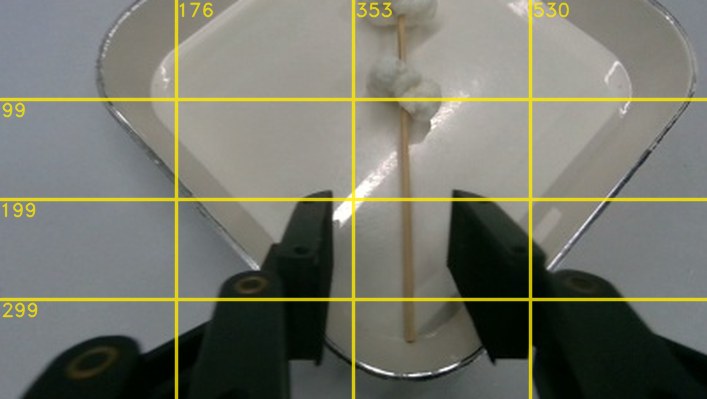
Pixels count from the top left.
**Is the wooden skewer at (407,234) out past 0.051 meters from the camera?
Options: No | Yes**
Yes

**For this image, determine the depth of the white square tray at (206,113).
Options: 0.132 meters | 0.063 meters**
0.132 meters

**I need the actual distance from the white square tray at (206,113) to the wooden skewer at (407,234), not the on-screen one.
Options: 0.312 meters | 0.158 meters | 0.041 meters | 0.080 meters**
0.080 meters

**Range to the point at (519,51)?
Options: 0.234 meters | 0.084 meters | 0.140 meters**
0.140 meters

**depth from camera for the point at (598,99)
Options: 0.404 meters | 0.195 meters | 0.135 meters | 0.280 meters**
0.135 meters

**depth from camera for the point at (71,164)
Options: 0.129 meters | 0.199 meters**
0.129 meters

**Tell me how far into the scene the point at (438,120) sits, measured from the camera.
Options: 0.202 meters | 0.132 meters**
0.132 meters

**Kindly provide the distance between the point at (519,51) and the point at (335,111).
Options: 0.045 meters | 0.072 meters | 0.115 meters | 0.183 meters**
0.072 meters

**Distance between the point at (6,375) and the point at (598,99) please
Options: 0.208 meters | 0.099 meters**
0.208 meters

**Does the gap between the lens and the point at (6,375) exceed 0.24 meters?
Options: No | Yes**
No

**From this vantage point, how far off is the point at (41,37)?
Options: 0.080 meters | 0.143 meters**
0.143 meters

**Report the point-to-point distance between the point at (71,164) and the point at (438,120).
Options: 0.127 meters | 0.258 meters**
0.127 meters

